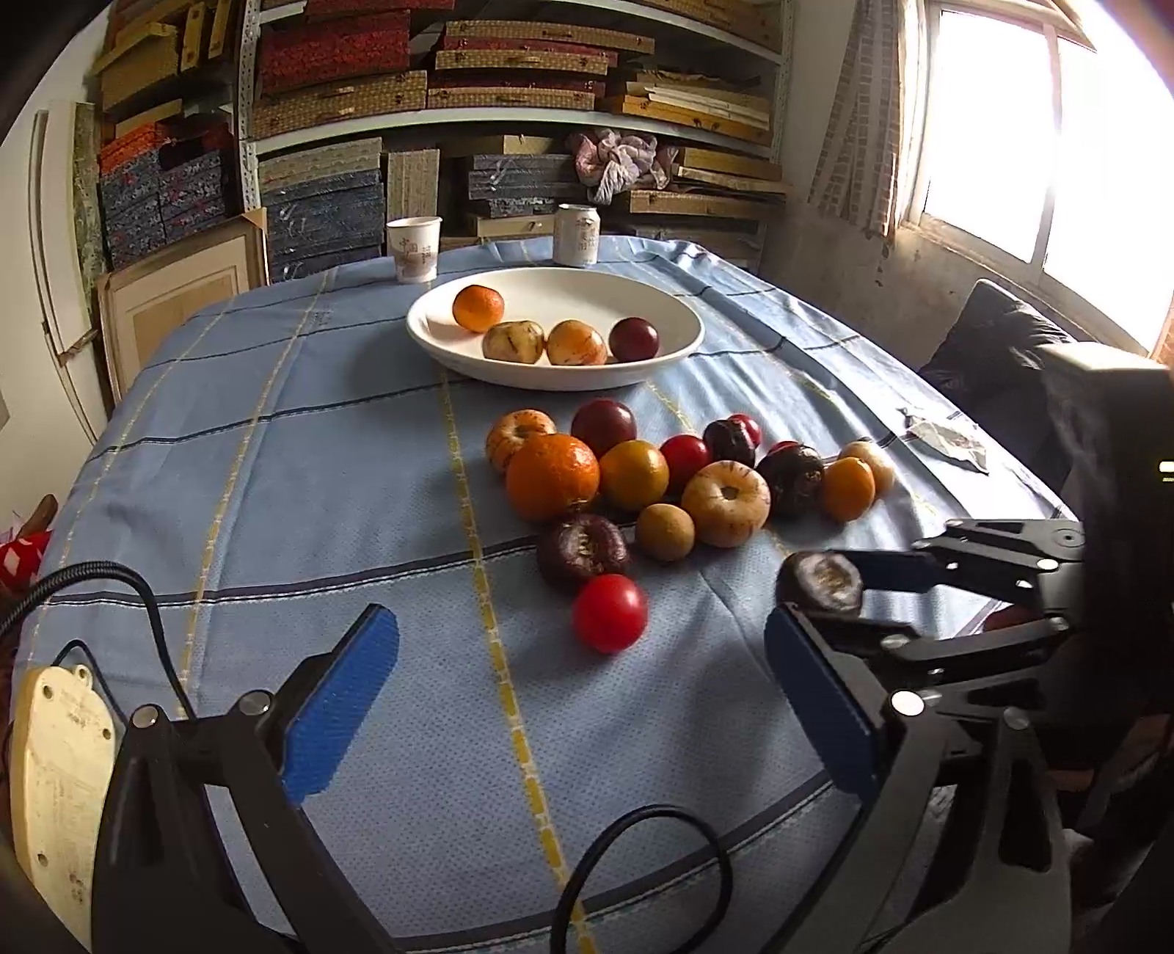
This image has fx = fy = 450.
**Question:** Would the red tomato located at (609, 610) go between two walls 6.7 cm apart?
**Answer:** Yes

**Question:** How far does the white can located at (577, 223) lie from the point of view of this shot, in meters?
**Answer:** Around 0.546 m

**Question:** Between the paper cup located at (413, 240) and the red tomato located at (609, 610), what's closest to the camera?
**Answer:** The red tomato

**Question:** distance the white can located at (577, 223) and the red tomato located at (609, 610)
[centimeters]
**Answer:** Around 55.6 cm

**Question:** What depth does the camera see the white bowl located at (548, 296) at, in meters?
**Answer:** Around 0.453 m

